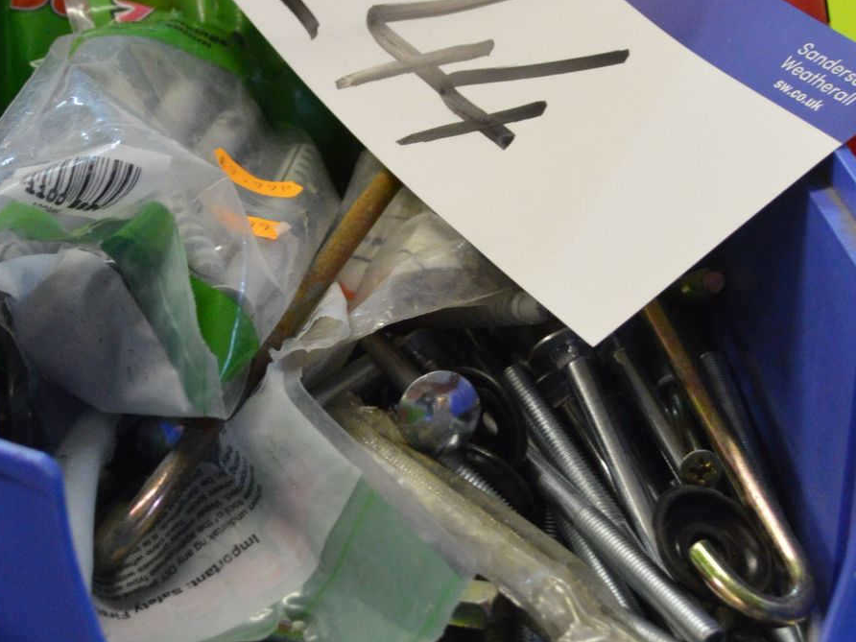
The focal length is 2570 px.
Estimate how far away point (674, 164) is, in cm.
74.0
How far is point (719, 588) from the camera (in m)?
0.671
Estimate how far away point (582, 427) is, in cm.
73.6
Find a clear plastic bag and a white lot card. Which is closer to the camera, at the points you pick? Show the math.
Clear plastic bag: pixel (142, 217), depth: about 68.3 cm
White lot card: pixel (507, 11), depth: about 78.2 cm
Depths: 68.3 < 78.2
Answer: clear plastic bag
